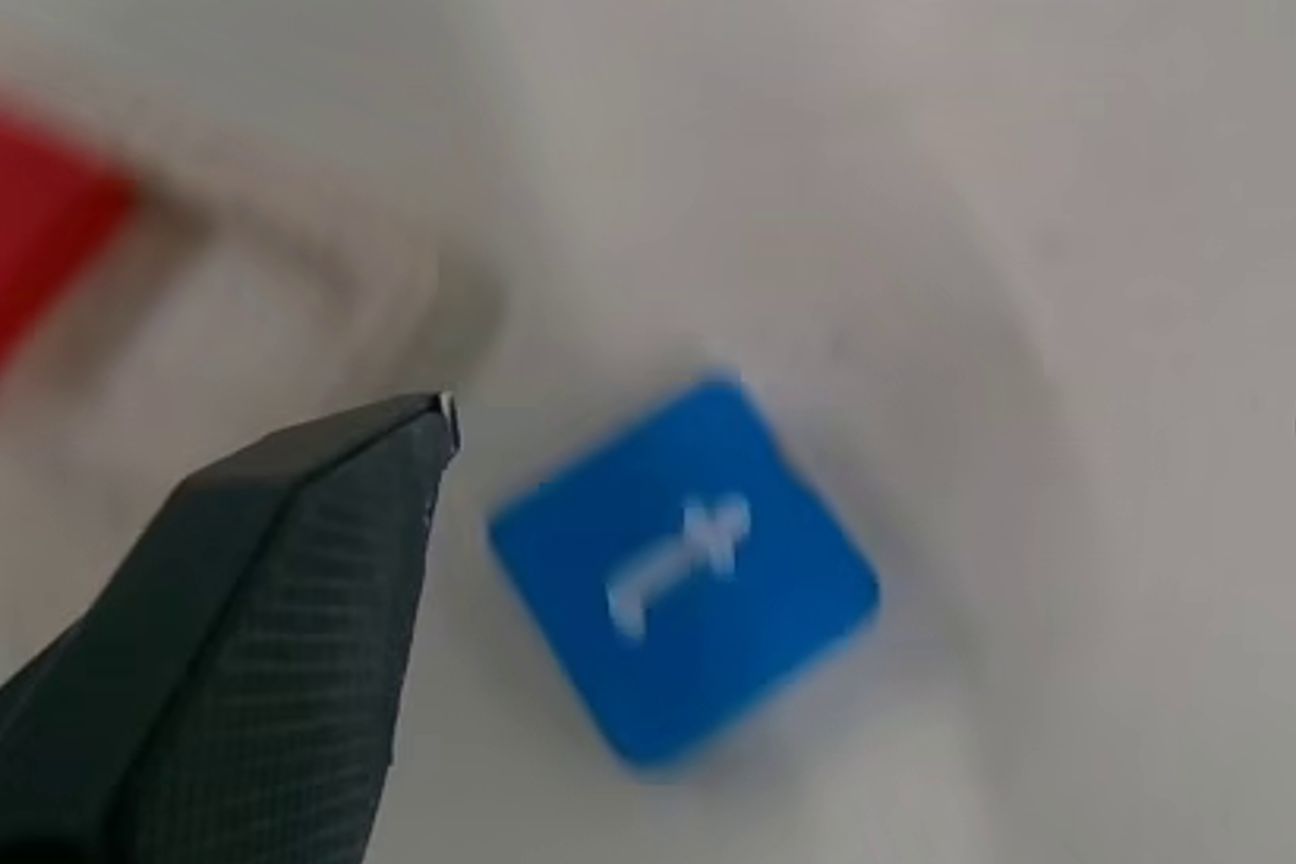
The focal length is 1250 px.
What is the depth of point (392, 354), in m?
0.159
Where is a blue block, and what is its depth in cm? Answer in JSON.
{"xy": [685, 575], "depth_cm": 13.5}
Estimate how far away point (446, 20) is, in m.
0.182
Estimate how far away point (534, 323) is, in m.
0.161
